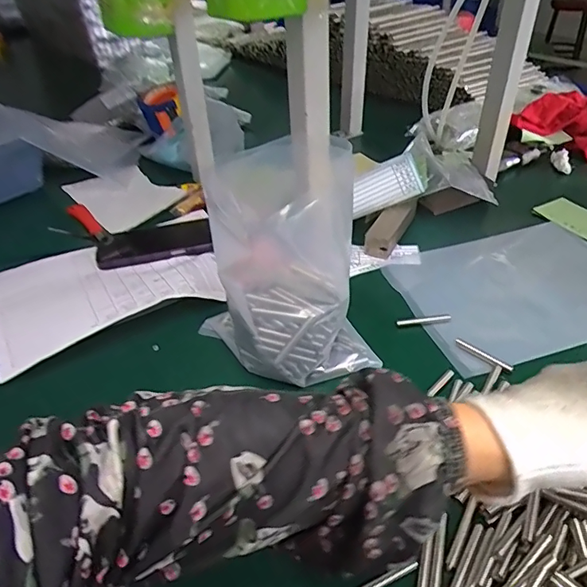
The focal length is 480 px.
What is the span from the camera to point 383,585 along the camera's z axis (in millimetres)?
314

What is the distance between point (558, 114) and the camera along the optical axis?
2.879 feet

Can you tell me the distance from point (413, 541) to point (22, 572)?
0.565 feet

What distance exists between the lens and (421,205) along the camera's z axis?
27.08 inches

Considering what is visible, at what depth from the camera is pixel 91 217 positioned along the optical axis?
0.720m

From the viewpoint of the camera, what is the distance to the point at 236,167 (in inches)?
14.93

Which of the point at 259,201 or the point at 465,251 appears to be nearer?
the point at 259,201

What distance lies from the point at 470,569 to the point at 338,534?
11.7 cm

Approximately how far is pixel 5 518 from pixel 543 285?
0.561 meters

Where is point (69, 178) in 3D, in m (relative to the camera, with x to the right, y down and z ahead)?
(-0.392, -0.201, 0.842)

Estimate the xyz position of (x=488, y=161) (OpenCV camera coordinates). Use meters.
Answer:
(0.291, -0.196, 0.718)

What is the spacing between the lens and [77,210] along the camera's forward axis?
717mm

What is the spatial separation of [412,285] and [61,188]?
609mm

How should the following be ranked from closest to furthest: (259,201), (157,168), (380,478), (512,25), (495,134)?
(380,478) → (259,201) → (512,25) → (495,134) → (157,168)

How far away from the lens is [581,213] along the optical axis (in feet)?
2.162

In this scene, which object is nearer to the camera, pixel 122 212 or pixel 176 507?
pixel 176 507

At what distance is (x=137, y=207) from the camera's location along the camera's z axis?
75.5cm

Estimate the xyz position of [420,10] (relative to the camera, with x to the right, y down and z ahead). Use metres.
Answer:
(0.297, -0.662, 1.127)

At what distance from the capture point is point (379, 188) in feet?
2.040

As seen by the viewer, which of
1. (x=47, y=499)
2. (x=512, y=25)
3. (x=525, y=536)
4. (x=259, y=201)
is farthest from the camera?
(x=512, y=25)

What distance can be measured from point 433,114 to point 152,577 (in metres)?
0.848

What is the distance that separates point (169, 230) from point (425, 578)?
521mm
